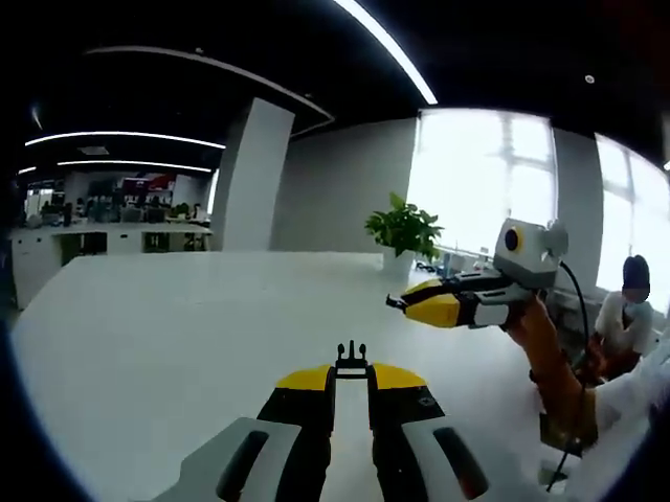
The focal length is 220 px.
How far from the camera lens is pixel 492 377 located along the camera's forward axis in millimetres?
259

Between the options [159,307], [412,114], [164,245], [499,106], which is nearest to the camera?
[159,307]

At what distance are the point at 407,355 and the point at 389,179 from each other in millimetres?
2690

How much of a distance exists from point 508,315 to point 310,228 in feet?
11.541

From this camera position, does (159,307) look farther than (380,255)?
No

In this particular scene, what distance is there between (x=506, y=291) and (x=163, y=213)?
392.8 cm

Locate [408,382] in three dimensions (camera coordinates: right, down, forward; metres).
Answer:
(0.027, 0.051, 0.082)

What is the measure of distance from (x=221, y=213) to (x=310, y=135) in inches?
94.41

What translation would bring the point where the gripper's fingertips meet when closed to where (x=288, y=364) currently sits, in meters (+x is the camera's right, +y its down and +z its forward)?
(-0.069, 0.079, 0.130)

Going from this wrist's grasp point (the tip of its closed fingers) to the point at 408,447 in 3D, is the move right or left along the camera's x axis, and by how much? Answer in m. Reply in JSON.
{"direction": "right", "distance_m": 0.020}

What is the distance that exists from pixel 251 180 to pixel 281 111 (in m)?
1.204

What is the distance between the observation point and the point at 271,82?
1984mm

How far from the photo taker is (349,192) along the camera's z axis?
3076 millimetres

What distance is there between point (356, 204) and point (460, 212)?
1.413 metres

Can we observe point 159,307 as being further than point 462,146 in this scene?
No

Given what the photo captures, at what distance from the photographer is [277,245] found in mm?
4118

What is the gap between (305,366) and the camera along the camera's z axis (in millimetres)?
259

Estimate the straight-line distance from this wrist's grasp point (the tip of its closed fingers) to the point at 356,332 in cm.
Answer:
27.5

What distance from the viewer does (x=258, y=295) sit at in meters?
0.473

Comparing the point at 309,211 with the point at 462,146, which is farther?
the point at 309,211

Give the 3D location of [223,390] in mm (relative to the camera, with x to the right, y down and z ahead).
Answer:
(-125, 132, 175)

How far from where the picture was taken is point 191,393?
151 millimetres

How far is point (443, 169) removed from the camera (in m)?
2.233

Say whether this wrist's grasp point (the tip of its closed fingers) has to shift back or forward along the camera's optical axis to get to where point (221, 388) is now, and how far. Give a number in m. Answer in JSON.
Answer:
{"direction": "forward", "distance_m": 0.052}

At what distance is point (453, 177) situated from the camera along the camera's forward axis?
7.103 feet

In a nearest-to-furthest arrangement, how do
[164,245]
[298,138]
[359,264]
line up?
[359,264], [164,245], [298,138]

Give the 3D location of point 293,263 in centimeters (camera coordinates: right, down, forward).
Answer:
(-22.5, 0.2, 95.3)
